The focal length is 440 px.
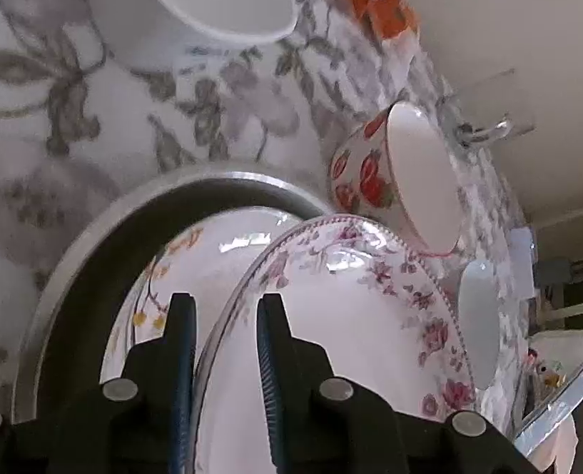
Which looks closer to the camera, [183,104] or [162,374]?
[162,374]

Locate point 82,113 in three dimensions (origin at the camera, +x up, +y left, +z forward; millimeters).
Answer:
(57, 97, 182)

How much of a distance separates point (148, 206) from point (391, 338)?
0.432ft

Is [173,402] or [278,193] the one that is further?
[278,193]

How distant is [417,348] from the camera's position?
21.8 cm

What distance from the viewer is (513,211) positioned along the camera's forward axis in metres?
0.721

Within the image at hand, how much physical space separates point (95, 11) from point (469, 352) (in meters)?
0.399

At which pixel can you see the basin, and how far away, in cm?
[110,225], 15.0 cm

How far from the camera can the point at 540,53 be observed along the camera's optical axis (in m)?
0.547

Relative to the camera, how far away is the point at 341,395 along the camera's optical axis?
0.083 metres

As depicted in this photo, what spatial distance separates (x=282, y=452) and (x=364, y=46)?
41.6 centimetres

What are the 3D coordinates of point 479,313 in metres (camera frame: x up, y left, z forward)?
(-0.076, -0.183, 0.392)

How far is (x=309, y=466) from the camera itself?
0.073 m

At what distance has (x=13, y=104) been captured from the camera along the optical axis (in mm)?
157

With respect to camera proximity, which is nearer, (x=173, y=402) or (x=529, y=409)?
(x=173, y=402)

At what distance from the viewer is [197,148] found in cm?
23.0

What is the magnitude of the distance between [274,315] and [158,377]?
3.6cm

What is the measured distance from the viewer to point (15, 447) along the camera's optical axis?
0.206 ft
